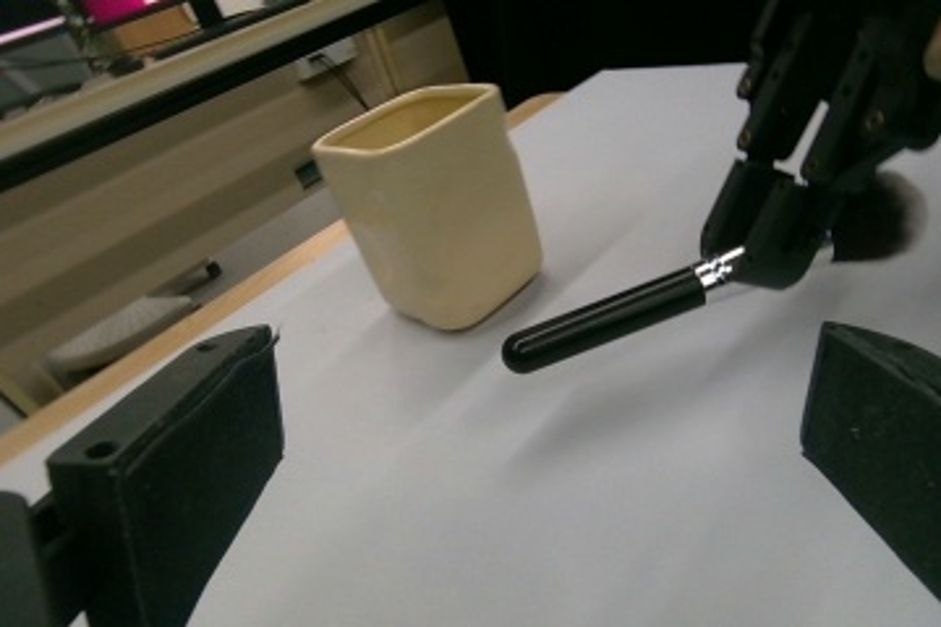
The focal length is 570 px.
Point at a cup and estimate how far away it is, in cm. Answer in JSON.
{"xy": [419, 163], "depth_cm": 25.4}
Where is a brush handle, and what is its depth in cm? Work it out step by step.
Location: (660, 299)
Opposite edges: (503, 360), (701, 284)
Apparent size = √((701 - 503)² + (360 - 284)²) = 212 px
Real size ≈ 8.0 cm
Depth = focal length · real size / apparent size = 570 · 8.0 / 212 = 21.5 cm
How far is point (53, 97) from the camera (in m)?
1.269
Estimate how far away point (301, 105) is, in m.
1.453
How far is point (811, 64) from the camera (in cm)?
20.2
